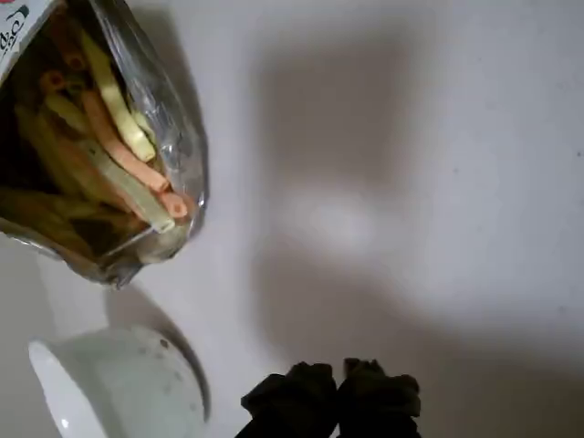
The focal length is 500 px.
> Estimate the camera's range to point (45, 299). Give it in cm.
43.6 centimetres
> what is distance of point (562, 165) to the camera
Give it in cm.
10.6 centimetres
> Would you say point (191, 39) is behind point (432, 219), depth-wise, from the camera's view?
Yes
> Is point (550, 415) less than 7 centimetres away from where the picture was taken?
No
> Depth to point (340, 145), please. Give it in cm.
14.4 centimetres
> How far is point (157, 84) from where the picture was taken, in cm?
13.3 centimetres
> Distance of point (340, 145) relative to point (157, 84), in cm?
5.7 centimetres
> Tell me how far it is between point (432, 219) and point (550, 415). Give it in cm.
7.3 centimetres
